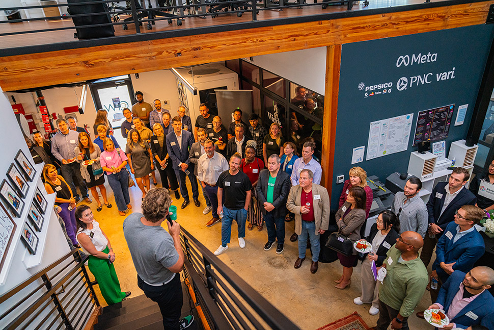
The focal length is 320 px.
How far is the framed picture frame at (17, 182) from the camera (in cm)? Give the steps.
Endpoints: (9, 167), (27, 194)
Actual span ≈ 31.0 cm
Apparent span = √((27 - 9)² + (194 - 167)²) = 32 px
Distance = focal length × actual span / apparent span = 320 × 31.0 / 32 = 310.0 cm
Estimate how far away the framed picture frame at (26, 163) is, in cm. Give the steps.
Endpoints: (17, 152), (33, 178)
Actual span ≈ 33.0 cm
Apparent span = √((33 - 17)² + (178 - 152)²) = 31 px
Distance = focal length × actual span / apparent span = 320 × 33.0 / 31 = 340.6 cm
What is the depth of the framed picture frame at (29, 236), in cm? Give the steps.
Endpoints: (26, 221), (34, 254)
Actual span ≈ 31.4 cm
Apparent span = √((34 - 26)² + (254 - 221)²) = 34 px
Distance = focal length × actual span / apparent span = 320 × 31.4 / 34 = 295.5 cm
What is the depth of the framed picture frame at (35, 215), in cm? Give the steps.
Endpoints: (31, 203), (39, 231)
Actual span ≈ 30.6 cm
Apparent span = √((39 - 31)² + (231 - 203)²) = 29 px
Distance = focal length × actual span / apparent span = 320 × 30.6 / 29 = 337.7 cm
